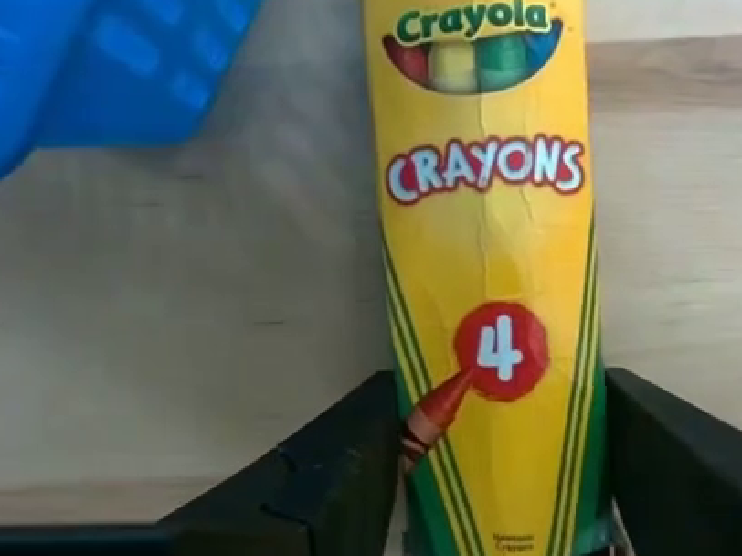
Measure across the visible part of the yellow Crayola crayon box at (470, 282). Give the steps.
Physical size ≈ 3.2 cm
Endpoints: (388, 288), (596, 274)
Size in pixels = √((596 - 388)² + (288 - 274)²) = 208 px
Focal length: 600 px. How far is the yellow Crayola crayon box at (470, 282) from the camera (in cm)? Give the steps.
Depth = focal length × physical size / size in pixels = 600 × 3.2 / 208 = 9.2 cm
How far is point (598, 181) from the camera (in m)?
0.107
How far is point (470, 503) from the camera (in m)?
0.090
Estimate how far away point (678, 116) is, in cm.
10.7
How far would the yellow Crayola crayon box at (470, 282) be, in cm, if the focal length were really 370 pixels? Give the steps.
Depth = focal length × physical size / size in pixels = 370 × 3.2 / 208 = 5.7 cm
